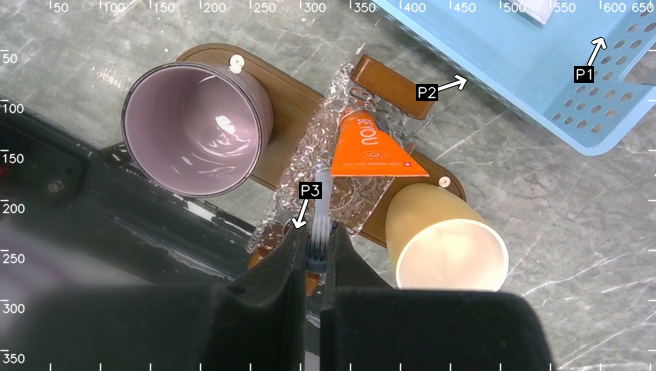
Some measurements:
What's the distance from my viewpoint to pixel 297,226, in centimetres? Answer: 12.9 cm
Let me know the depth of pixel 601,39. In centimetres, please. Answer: 30.3 cm
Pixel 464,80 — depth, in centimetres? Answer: 31.7 cm
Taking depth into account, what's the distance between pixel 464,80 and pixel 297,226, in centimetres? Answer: 26.0 cm
